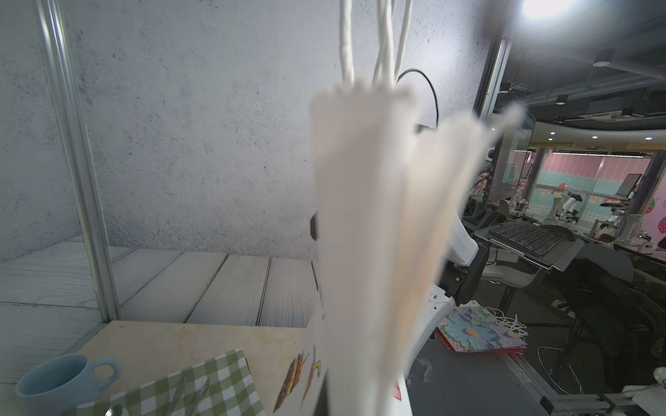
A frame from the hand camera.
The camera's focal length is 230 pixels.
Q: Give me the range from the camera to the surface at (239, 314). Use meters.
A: 0.742 m.
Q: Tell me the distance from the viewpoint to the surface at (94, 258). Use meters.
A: 0.612 m.
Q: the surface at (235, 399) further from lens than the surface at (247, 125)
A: No.
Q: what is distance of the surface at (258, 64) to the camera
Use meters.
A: 0.561 m.
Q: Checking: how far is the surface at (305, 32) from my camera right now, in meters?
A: 0.554 m.
